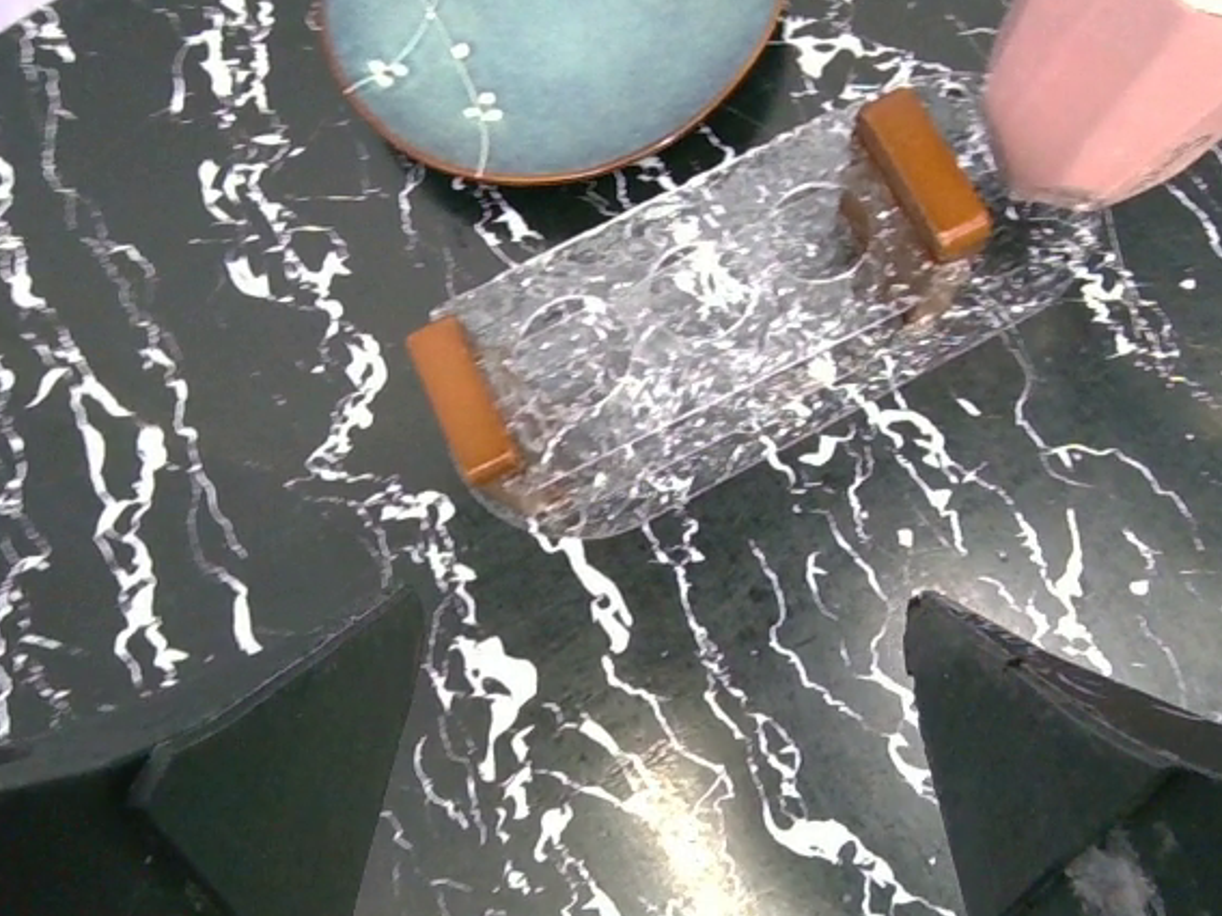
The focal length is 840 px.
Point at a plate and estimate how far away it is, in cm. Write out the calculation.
Pixel: (501, 80)
Edge pixels: (341, 81), (738, 81)
Apparent size = 738 - 341 = 397 px
Actual size ≈ 17.5 cm
Depth = focal length × actual size / apparent size = 840 × 17.5 / 397 = 37.0 cm
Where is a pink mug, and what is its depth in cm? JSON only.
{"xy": [1119, 76], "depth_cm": 23.0}
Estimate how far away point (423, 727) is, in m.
0.345
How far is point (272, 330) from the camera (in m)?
0.381
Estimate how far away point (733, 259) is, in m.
0.287
